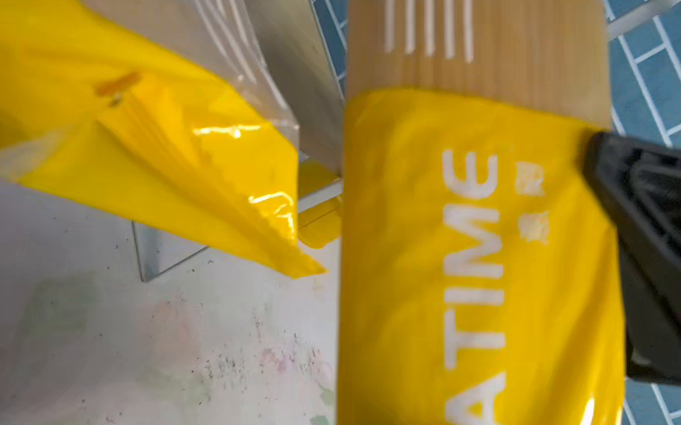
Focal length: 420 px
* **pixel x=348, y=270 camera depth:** 9.8 centimetres
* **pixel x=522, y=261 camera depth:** 9.1 centimetres
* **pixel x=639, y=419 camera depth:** 45.9 centimetres
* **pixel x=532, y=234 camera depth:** 9.3 centimetres
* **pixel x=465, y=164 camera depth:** 9.8 centimetres
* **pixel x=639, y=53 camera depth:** 48.8 centimetres
